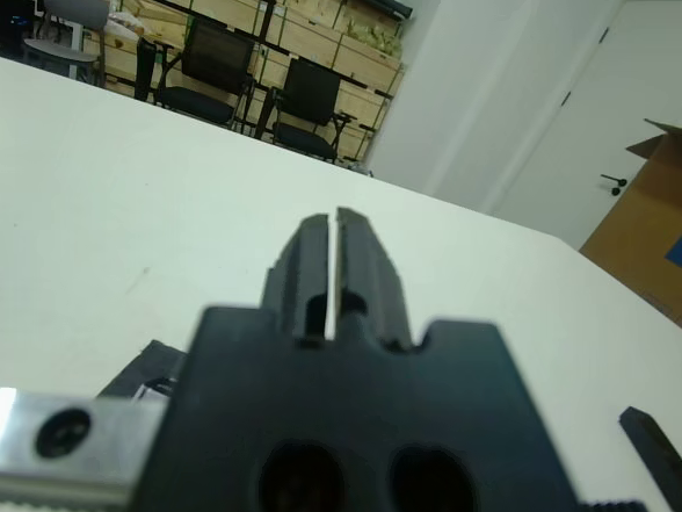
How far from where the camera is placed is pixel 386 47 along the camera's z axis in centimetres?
326.3

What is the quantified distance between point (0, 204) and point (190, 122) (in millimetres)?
405

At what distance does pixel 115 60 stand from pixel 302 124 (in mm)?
1400

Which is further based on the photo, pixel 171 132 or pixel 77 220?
pixel 171 132

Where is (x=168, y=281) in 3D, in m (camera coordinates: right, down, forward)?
(-0.121, 0.018, 0.236)

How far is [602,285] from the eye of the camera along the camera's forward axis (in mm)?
710

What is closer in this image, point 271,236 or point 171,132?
point 271,236

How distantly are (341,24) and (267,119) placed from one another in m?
1.32

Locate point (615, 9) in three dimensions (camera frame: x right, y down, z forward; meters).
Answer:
(2.059, -1.846, 2.532)

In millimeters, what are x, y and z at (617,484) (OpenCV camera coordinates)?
(191, 158, 238)

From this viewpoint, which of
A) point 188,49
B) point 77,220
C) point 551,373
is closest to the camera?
point 77,220

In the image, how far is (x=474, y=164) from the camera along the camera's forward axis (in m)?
3.21

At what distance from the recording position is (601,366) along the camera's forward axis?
389 mm

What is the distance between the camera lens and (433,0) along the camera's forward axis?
2.83 m

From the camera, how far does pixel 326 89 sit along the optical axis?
264.1cm

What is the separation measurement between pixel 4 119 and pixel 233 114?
241.8cm

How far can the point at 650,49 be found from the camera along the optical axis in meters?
2.19

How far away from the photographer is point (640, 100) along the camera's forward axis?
2161mm

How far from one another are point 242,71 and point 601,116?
102.32 inches

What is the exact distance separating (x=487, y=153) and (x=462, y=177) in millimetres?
289

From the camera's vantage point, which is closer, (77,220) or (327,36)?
(77,220)

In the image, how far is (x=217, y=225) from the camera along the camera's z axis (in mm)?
325

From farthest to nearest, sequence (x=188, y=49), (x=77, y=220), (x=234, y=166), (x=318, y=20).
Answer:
1. (x=318, y=20)
2. (x=188, y=49)
3. (x=234, y=166)
4. (x=77, y=220)
